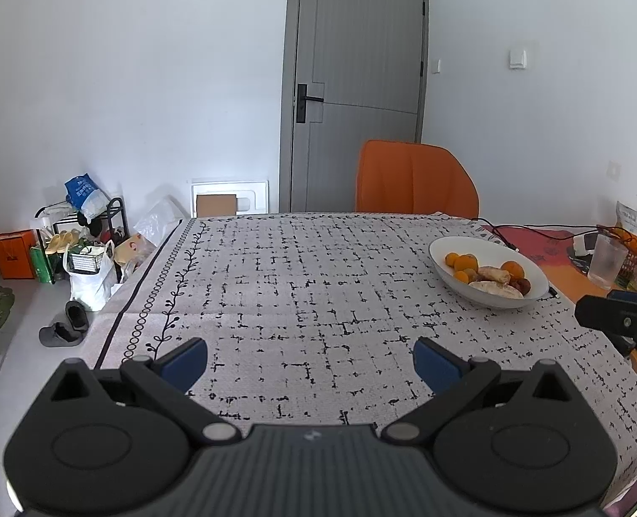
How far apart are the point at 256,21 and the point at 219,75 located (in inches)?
15.52

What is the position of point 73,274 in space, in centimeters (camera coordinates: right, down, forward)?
(-137.5, 7.8, 136.3)

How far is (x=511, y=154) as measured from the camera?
109.7 cm

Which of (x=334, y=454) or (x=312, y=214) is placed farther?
(x=312, y=214)

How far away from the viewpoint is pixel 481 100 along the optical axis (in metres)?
1.23

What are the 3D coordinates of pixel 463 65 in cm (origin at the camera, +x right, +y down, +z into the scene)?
(76.9, -102.2, 129.1)

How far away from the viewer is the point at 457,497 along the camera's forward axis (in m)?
0.04

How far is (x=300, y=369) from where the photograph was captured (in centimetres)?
28.3

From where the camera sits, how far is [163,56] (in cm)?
135.8

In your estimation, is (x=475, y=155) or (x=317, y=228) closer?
(x=317, y=228)

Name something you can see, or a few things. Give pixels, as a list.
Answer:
- clear plastic cup (608,258)

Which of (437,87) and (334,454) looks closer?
(334,454)

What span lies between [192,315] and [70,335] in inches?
57.86

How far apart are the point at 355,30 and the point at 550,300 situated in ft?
5.89

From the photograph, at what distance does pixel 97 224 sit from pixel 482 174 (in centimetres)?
215.6

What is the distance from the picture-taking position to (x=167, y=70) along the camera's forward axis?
1407 millimetres

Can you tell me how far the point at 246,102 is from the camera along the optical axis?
5.244 feet

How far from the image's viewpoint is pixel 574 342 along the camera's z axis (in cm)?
31.3
